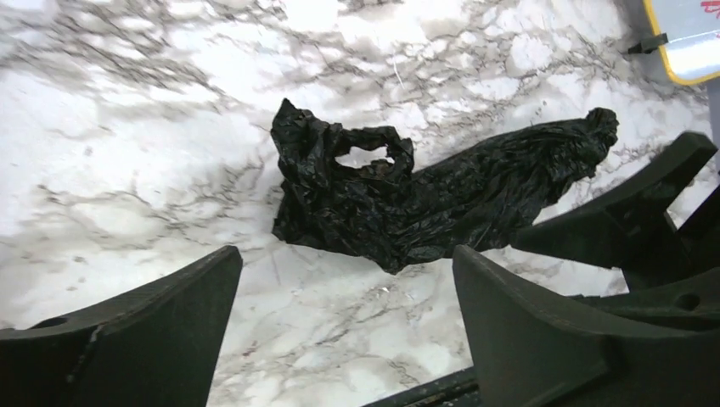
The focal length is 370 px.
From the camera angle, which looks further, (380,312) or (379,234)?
(380,312)

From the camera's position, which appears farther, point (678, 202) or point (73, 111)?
point (678, 202)

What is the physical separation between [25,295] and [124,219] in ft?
0.24

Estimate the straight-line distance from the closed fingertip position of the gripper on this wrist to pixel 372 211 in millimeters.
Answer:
111

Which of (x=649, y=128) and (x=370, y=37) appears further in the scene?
(x=649, y=128)

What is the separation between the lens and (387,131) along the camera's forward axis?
0.27m

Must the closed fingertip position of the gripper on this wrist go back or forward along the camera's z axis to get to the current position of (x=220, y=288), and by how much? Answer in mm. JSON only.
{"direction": "back", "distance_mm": 23}

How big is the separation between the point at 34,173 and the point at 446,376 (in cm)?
37.9

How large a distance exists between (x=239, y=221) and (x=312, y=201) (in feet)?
0.25

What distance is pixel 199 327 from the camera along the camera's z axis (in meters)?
0.11

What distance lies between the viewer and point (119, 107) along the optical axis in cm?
26.4

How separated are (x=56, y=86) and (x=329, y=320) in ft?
0.88

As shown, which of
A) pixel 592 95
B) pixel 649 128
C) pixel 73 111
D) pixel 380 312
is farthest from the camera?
pixel 649 128

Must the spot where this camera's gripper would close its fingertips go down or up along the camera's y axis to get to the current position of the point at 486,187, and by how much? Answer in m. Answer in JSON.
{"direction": "up", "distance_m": 0.035}

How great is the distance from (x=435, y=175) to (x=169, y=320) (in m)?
0.23

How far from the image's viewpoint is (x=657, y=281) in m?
0.22

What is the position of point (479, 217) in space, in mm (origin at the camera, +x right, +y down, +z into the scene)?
(91, 8, 290)

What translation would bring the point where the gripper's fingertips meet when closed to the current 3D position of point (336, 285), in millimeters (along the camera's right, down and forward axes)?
(-16, 49, 175)

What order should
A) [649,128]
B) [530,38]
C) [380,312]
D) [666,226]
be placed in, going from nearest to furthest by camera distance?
[666,226] < [380,312] < [530,38] < [649,128]

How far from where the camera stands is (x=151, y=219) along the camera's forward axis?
0.27 metres

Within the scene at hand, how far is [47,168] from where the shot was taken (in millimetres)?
246

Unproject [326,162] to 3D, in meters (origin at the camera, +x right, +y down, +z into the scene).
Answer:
(-0.025, -0.030, 0.245)

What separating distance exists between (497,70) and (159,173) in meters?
0.35

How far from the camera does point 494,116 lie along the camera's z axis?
0.41 metres

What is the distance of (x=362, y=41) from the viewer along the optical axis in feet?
1.13

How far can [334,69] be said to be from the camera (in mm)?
331

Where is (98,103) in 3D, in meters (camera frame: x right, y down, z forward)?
(-0.189, -0.074, 0.259)
